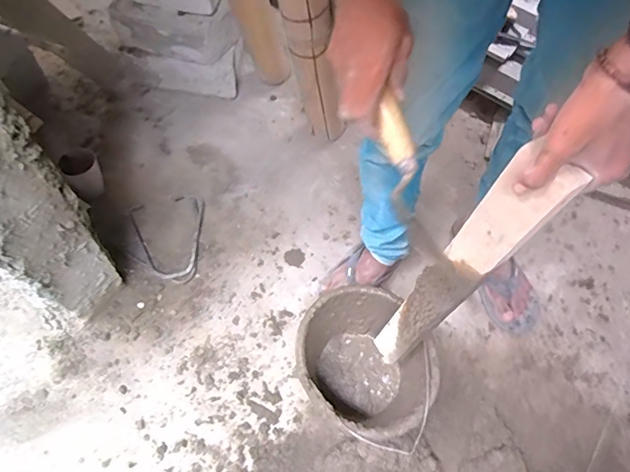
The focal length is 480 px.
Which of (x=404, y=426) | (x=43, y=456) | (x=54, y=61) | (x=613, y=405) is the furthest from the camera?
(x=54, y=61)

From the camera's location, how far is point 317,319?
33.11 inches

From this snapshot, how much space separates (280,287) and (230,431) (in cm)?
28.6

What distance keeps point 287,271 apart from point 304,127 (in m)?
0.37

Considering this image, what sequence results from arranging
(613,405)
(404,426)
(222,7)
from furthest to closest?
(222,7), (613,405), (404,426)

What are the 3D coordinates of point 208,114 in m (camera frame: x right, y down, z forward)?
(-0.257, -0.293, 1.168)

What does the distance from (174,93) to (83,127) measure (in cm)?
22.4

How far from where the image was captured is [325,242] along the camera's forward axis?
3.448ft

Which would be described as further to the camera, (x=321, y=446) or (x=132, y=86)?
(x=132, y=86)

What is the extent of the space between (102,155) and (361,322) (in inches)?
26.79

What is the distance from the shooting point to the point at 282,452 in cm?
85.1

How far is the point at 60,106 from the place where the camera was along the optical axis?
1.15m

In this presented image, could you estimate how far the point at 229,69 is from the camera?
114.7cm

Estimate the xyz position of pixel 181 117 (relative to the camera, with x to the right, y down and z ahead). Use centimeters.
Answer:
(-31.8, -28.4, 115.5)

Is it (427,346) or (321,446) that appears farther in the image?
(321,446)

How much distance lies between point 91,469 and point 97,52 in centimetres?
87.1

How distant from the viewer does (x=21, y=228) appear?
641 millimetres

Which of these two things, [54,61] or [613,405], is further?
[54,61]

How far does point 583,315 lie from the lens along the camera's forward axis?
100.0 cm

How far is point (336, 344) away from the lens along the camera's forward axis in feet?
3.00

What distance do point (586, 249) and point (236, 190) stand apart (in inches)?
31.54

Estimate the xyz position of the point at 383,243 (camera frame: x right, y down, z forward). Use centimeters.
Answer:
(12.9, 1.3, 91.0)

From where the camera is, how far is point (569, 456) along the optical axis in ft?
2.82
